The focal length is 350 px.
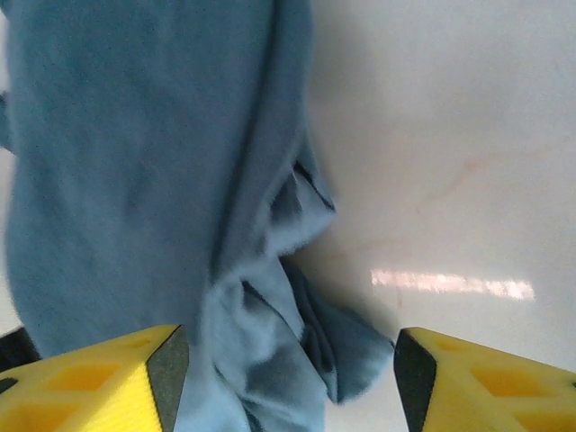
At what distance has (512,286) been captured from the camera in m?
0.15

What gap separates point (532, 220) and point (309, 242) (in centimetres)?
9.9

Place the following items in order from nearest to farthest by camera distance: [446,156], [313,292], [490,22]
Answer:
[490,22] < [446,156] < [313,292]

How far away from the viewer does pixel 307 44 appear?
13.8 cm

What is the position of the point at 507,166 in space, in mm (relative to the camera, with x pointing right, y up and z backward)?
(87, 19, -138)

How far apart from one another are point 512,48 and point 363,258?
0.347 ft

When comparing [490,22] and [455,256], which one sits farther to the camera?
[455,256]

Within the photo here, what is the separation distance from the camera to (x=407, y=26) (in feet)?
0.44

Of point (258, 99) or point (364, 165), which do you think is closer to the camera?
point (258, 99)

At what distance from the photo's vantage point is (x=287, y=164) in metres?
0.14

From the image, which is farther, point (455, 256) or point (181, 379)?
point (455, 256)

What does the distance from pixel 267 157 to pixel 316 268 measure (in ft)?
0.26

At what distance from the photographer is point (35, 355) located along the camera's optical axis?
0.22 m

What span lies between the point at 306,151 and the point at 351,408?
6.35 inches

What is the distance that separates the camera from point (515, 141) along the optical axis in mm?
134

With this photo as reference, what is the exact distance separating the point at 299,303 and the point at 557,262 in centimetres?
11.5

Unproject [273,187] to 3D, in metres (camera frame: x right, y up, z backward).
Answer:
(-0.005, 0.011, -0.137)

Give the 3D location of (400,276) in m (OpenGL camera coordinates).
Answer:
(0.056, -0.030, -0.173)

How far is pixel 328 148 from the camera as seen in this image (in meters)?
0.17

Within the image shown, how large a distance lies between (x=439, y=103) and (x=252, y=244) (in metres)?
0.09

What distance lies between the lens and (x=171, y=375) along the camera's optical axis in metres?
0.08

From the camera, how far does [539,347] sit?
15.7 centimetres

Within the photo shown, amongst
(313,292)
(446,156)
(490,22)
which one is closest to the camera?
(490,22)
